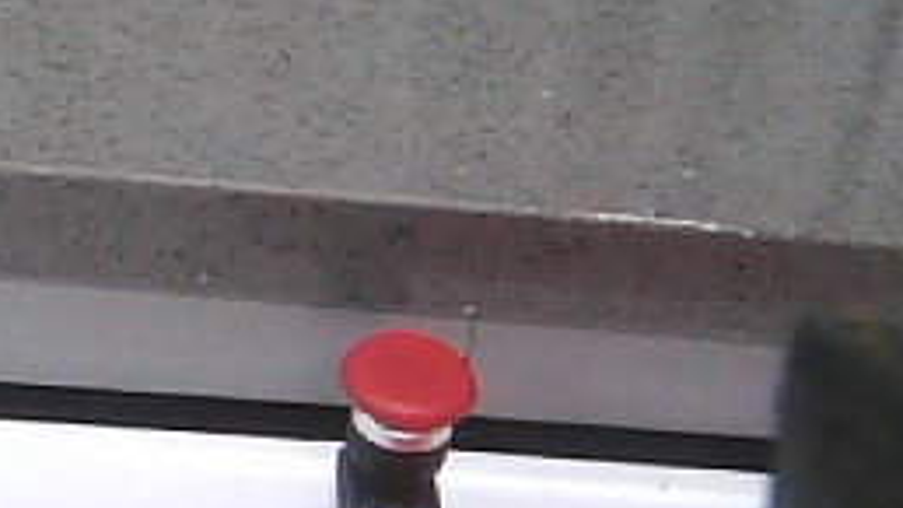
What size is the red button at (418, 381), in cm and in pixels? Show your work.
Real size ≈ 3.6 cm
Opposite edges: (344, 381), (474, 381)
Apparent size = 474 − 344 = 130 px
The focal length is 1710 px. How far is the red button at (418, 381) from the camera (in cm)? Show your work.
Distance from the camera = focal length × real size ÷ apparent size = 1710 × 3.6 ÷ 130 = 47.4 cm
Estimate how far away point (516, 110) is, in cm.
58.9
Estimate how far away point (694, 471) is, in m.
0.575
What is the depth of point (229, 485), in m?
0.544
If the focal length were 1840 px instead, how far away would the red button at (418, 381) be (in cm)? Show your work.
Distance from the camera = focal length × real size ÷ apparent size = 1840 × 3.6 ÷ 130 = 51.0 cm
